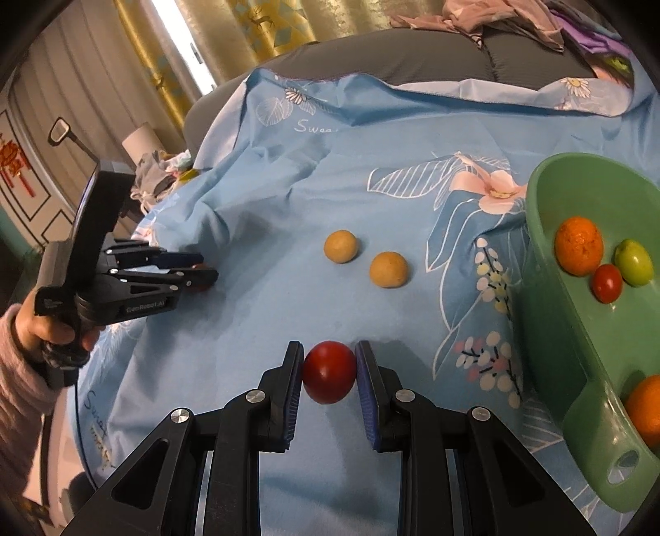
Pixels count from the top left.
Which is nearer in depth, the point at [402, 134] or the point at [187, 445]?
Answer: point at [187, 445]
Which is nearer in depth, the point at [332, 426] or the point at [373, 369]?
Answer: point at [373, 369]
Which is nearer in depth, the point at [262, 135] or the point at [375, 94]?
Answer: point at [375, 94]
Report the depth value at the point at [130, 151]. [cm] Leave out the unit.
Answer: 76.2
In the actual world, the point at [373, 369] is how far from the point at [332, 426] in cm? Leave out the unit.
Answer: 6.1
